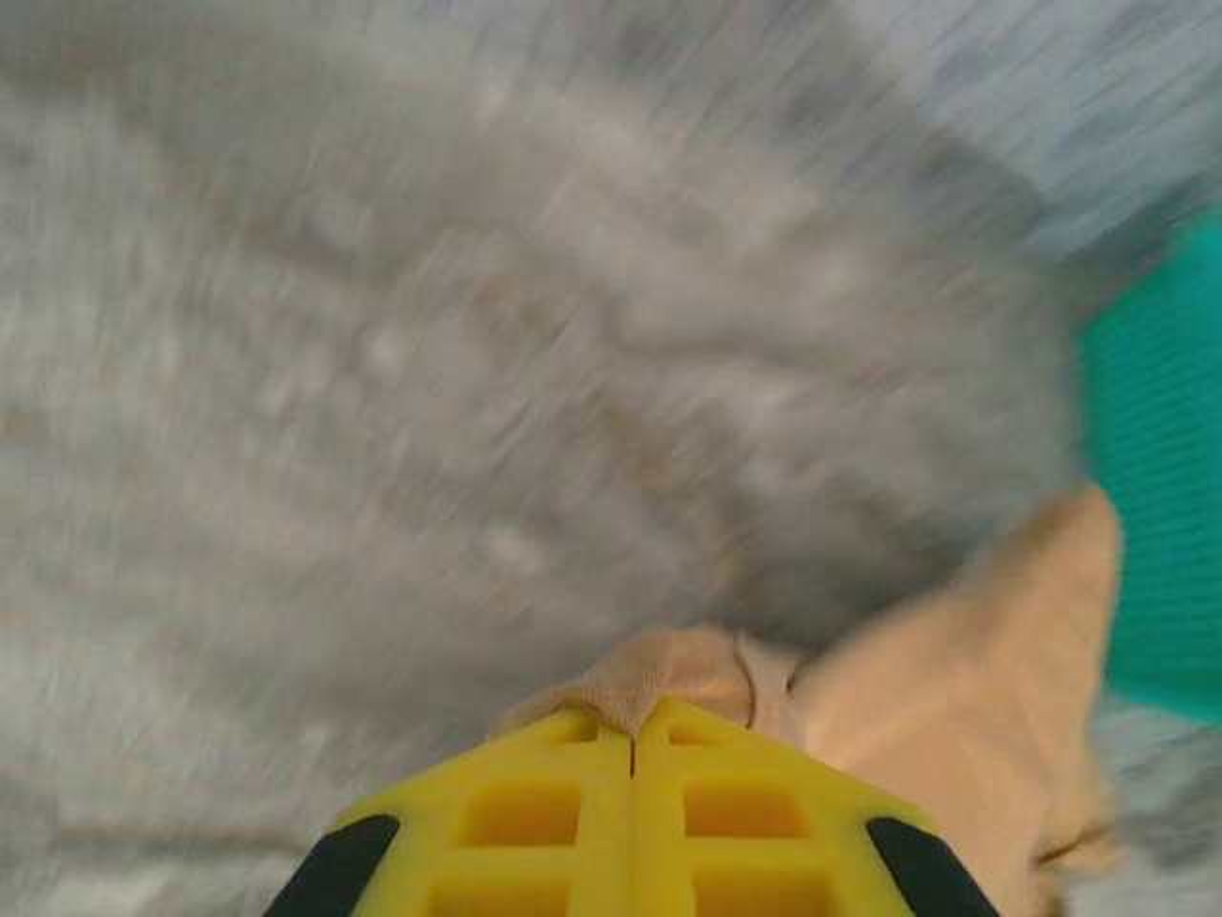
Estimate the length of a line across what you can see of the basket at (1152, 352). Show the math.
Physical span: about 28.4 cm
Edge pixels: (1152, 276), (1152, 702)
Span in the image = 702 - 276 = 426 px
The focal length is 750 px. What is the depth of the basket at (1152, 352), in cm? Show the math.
Distance from the camera = focal length * physical span / span in the image = 750 * 28.4 / 426 = 50.0 cm
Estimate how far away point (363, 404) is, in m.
0.34
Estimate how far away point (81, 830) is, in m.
0.27
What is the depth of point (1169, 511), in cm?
46.4
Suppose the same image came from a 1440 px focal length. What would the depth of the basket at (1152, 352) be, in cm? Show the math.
Distance from the camera = focal length * physical span / span in the image = 1440 * 28.4 / 426 = 96.0 cm
